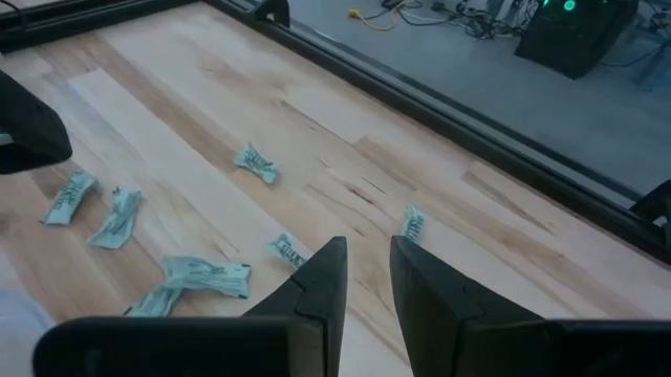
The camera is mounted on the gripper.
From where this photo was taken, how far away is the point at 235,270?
The distance between the lens and the point at 235,270 is 271 millimetres.
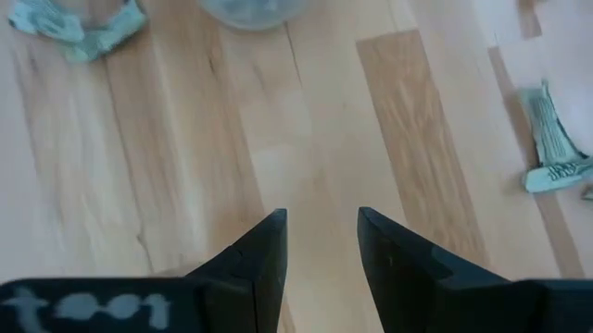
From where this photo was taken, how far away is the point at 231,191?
The distance between the lens and the point at 231,191 is 191 millimetres.
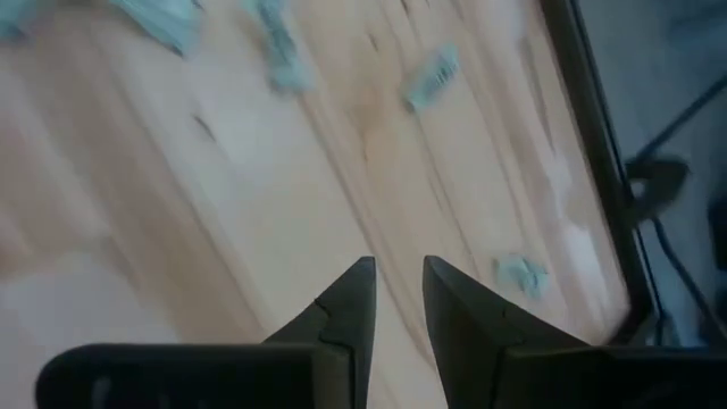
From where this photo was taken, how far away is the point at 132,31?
The distance between the lens and the point at 132,31 is 170 millimetres.
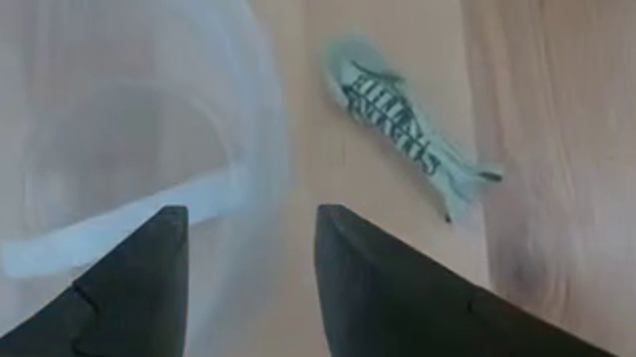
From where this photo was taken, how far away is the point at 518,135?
The distance between the lens and the point at 518,135 is 183 millimetres.
